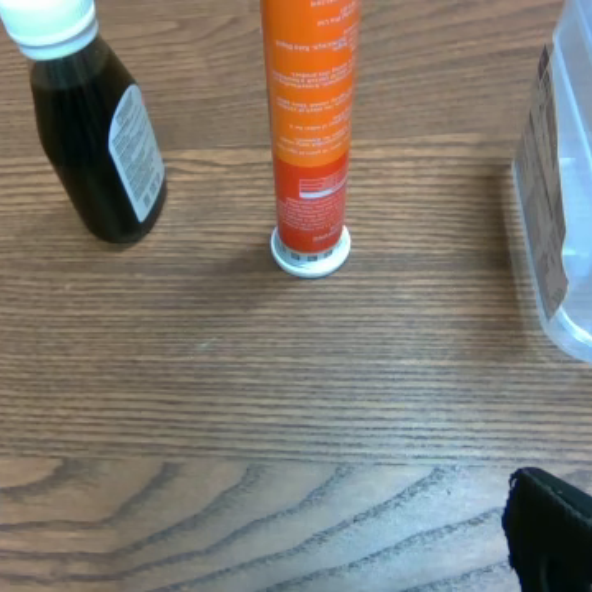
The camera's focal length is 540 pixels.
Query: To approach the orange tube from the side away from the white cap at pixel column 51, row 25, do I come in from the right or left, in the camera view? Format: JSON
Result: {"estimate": "right"}
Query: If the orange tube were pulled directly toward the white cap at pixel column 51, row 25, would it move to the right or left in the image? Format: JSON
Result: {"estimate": "left"}
